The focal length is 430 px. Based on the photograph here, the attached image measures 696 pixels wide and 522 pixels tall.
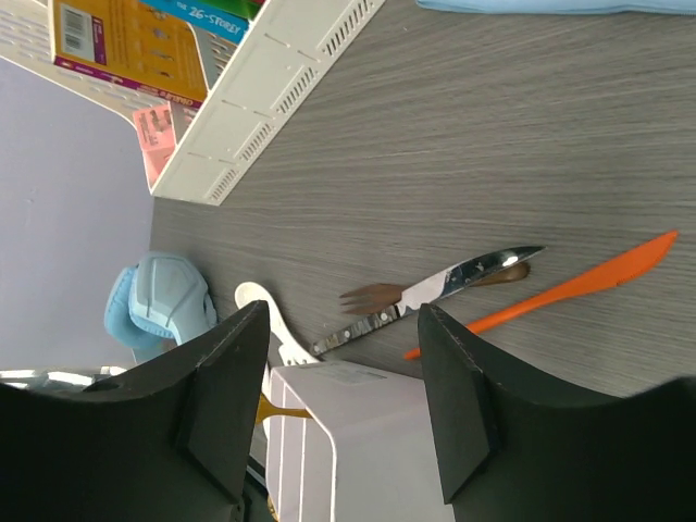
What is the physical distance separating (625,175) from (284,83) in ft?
1.008

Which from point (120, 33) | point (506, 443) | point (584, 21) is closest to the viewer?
point (506, 443)

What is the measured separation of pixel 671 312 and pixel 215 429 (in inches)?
8.94

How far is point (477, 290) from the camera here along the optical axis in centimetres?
29.0

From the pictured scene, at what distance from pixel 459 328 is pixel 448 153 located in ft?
0.732

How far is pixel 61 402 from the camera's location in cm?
4.4

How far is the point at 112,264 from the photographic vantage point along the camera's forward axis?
710 mm

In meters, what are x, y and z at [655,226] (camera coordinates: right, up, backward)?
(0.159, 0.018, -0.220)

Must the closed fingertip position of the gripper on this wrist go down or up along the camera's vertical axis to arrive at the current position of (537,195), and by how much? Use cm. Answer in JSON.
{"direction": "up", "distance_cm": 5.9}

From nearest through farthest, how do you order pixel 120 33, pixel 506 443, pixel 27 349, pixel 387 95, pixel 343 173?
1. pixel 506 443
2. pixel 387 95
3. pixel 343 173
4. pixel 120 33
5. pixel 27 349

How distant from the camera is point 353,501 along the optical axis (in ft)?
0.642

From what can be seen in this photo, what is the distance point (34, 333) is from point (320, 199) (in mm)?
540

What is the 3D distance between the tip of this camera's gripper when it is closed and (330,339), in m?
0.235

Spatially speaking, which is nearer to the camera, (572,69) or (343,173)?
(572,69)

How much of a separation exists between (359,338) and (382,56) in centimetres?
24.4

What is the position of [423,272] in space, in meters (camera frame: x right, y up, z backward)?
(0.056, -0.009, -0.322)

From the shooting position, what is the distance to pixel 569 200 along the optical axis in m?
0.251

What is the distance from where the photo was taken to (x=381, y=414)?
22.8 cm

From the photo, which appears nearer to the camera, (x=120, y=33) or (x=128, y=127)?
(x=120, y=33)

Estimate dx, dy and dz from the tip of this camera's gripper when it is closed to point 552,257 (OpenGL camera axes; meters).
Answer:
(0.125, 0.020, -0.106)

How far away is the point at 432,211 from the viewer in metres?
0.320

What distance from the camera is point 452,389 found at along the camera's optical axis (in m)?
0.100

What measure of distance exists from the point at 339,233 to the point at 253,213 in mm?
150

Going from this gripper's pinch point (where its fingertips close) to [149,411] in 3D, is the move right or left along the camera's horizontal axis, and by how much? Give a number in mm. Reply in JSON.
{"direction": "left", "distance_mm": 26}

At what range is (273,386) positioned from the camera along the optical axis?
12.82 inches

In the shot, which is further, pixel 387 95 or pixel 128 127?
pixel 128 127

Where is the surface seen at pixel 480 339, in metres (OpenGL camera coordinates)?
(0.033, -0.020, -0.107)
